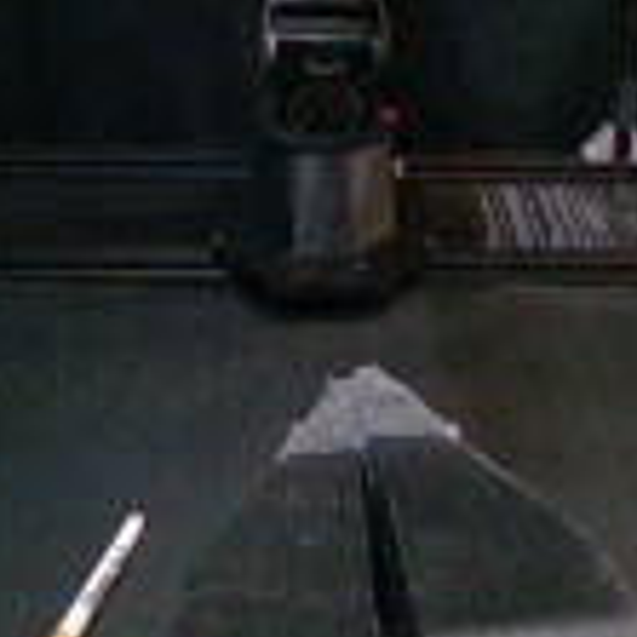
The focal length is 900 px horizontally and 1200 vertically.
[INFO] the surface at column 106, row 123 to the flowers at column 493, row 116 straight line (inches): No flowers in this image.
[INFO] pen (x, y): column 77, row 622
